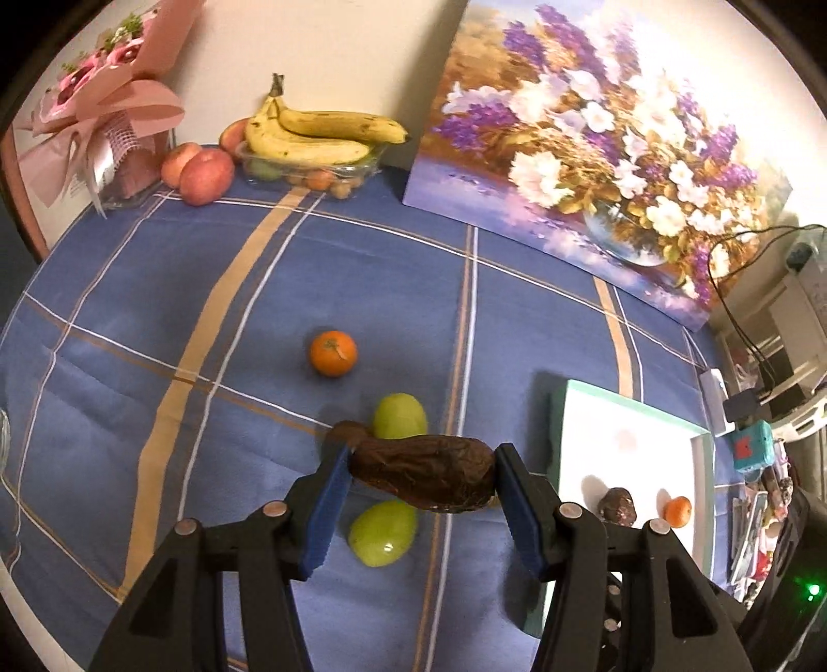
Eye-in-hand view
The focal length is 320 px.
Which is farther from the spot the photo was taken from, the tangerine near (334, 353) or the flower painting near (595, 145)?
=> the flower painting
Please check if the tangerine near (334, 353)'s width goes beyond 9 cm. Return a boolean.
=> false
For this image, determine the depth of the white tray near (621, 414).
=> 29.6 cm
